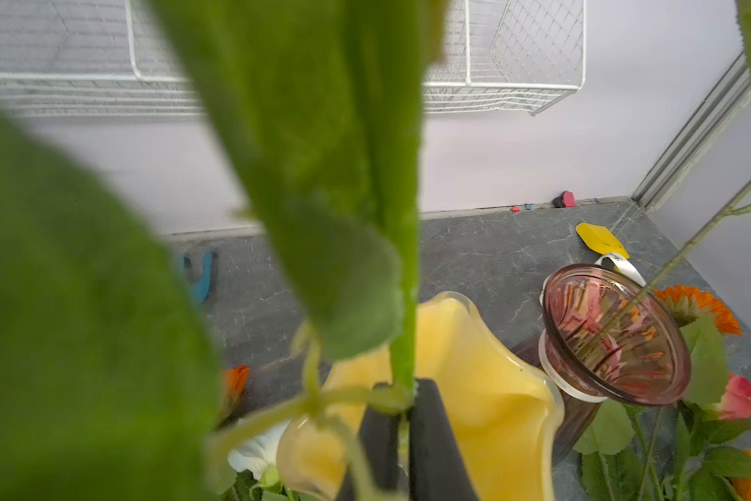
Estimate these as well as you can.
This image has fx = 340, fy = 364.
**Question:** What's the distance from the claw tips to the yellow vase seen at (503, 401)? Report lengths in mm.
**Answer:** 141

